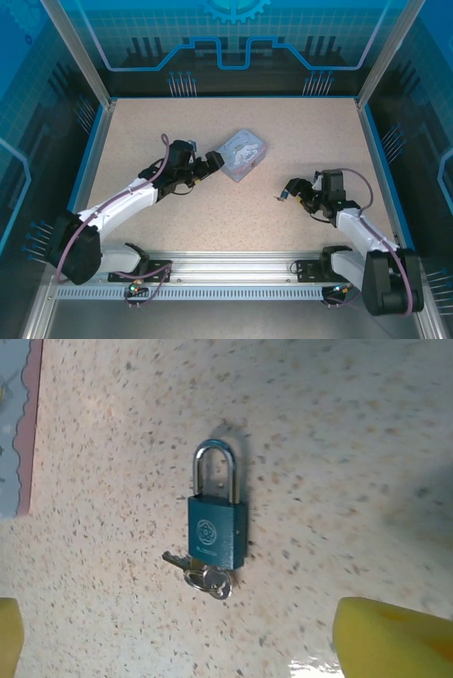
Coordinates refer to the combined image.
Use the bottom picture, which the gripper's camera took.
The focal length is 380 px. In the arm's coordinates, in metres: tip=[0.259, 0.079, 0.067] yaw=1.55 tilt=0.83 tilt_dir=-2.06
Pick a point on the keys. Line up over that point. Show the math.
Keys: pixel (201, 576)
Where the gripper would land: (293, 557)
Gap right in the picture: about -0.036 m
Gap up in the picture: about -0.015 m
Picture right, in the arm's axes = (cos(yaw), sin(yaw)) = (cos(1.55), sin(1.55)) = (0.021, 1.000)
Picture up, in the arm's axes = (-sin(yaw), cos(yaw)) = (-1.000, 0.021)
Move = gap right * picture right + gap up * picture up = -0.036 * (0.021, 1.000) + (-0.015) * (-1.000, 0.021) = (0.014, -0.036) m
Goal = tip + move = (0.259, 0.079) + (0.014, -0.036) = (0.273, 0.043) m
Length of the move = sqrt(0.014^2 + (-0.036)^2) = 0.039 m
Lined up before the move (within 0.02 m)? 0.039 >= 0.02, so no
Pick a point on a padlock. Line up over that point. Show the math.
Padlock: pixel (218, 530)
Where the gripper would land: (293, 557)
Gap right in the picture: about -0.024 m
Gap up in the picture: about 0.007 m
Picture right, in the arm's axes = (cos(yaw), sin(yaw)) = (cos(1.55), sin(1.55)) = (0.021, 1.000)
Picture up, in the arm's axes = (-sin(yaw), cos(yaw)) = (-1.000, 0.021)
Move = gap right * picture right + gap up * picture up = -0.024 * (0.021, 1.000) + 0.007 * (-1.000, 0.021) = (-0.008, -0.024) m
Goal = tip + move = (0.259, 0.079) + (-0.008, -0.024) = (0.251, 0.055) m
Length of the move = sqrt((-0.008)^2 + (-0.024)^2) = 0.025 m
Lined up before the move (within 0.02 m)? 0.025 >= 0.02, so no
